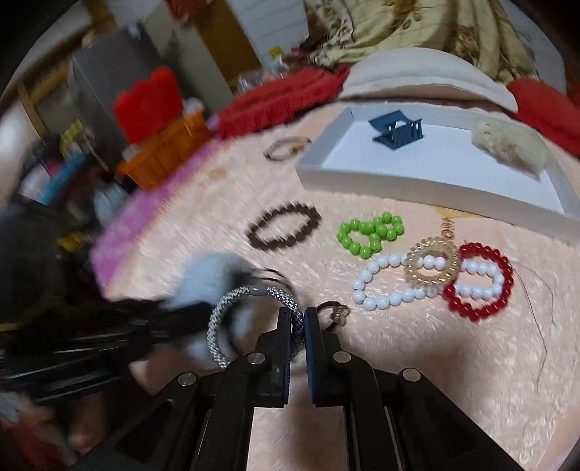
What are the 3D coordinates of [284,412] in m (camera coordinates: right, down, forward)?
(-0.005, 0.102, 0.121)

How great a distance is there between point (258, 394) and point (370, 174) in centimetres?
19.1

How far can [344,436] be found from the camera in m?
0.099

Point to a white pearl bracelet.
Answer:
(384,286)

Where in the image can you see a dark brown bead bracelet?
(284,229)

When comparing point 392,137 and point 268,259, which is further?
point 392,137

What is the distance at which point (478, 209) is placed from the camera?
14.5 cm

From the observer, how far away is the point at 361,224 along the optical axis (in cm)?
18.3

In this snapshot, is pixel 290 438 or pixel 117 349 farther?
pixel 290 438

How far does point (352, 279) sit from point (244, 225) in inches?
5.70

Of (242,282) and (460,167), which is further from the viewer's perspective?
(460,167)

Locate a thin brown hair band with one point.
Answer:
(286, 148)

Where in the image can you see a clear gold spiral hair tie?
[430, 266]

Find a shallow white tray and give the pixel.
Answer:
(398, 184)

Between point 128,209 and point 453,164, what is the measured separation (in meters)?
0.791

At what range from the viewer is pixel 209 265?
0.137m

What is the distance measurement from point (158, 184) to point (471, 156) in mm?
695

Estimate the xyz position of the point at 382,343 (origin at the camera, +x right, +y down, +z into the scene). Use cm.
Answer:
(5.8, 5.5, 12.7)

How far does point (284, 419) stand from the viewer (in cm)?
11.8

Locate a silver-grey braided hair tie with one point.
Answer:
(231, 308)

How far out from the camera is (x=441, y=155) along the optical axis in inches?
8.07

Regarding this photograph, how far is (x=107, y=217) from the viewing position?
0.900m

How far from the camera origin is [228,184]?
33.6cm
